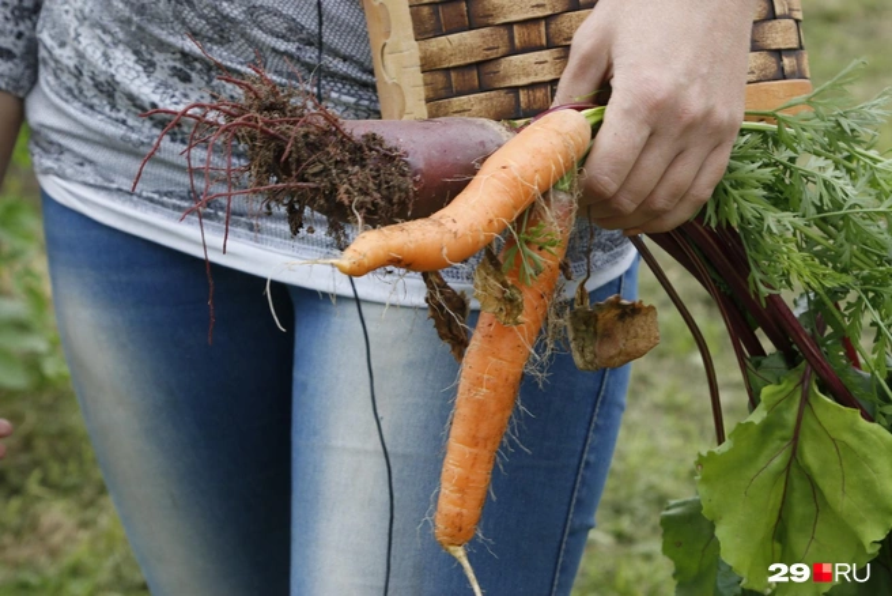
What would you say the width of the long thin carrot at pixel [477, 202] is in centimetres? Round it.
3
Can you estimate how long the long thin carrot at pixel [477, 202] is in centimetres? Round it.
13
